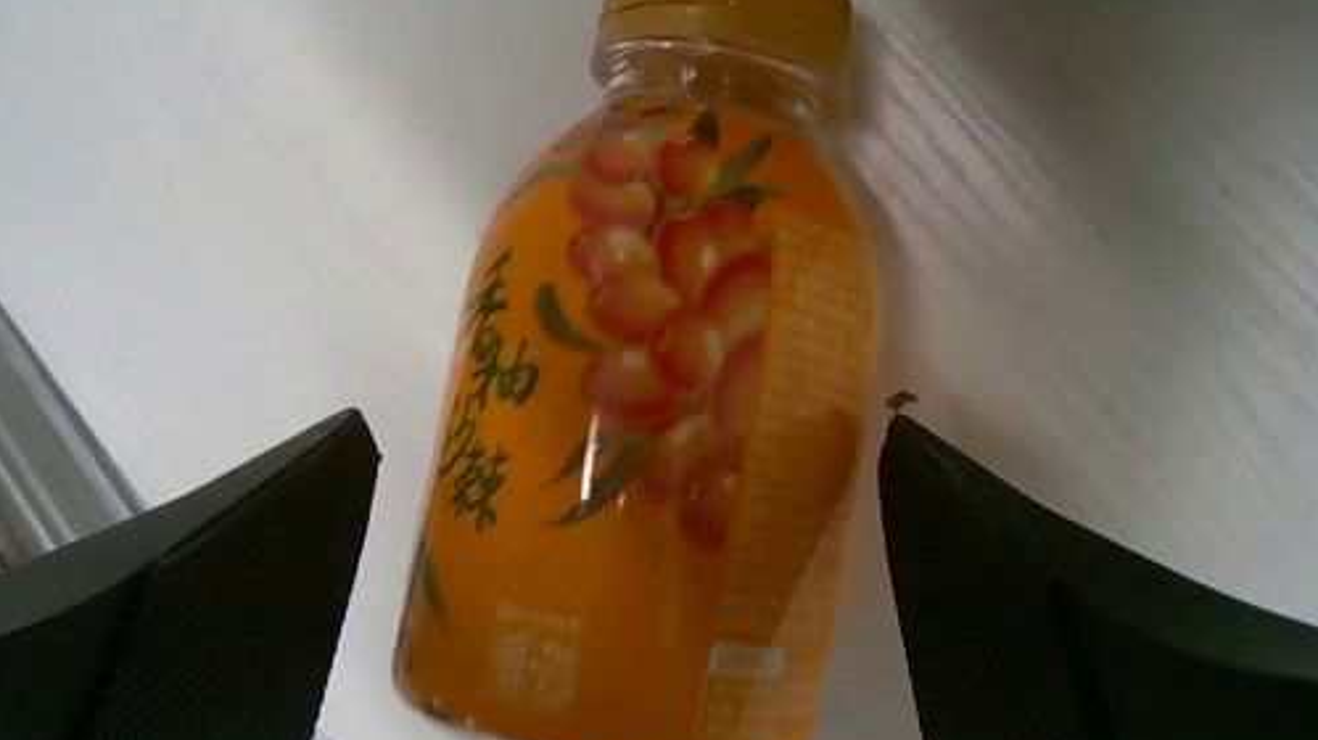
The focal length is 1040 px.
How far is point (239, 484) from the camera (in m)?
0.115
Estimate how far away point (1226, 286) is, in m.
0.161
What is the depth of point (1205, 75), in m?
0.160
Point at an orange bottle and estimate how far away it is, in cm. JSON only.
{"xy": [627, 572], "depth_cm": 12.7}
